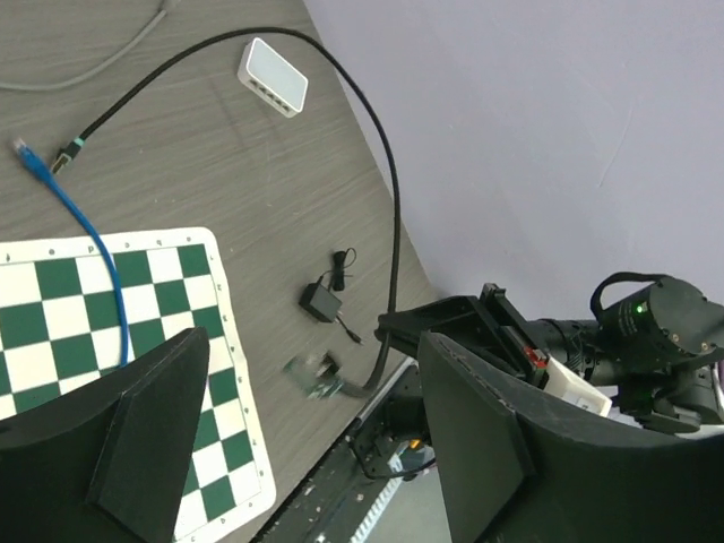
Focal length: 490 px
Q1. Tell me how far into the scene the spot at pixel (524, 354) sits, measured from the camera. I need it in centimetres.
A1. Around 36.1 centimetres.

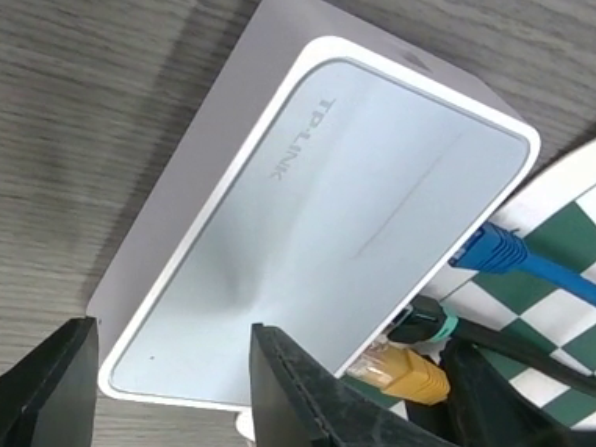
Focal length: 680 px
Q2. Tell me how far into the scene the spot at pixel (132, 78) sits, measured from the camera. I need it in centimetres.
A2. Around 13.4 centimetres.

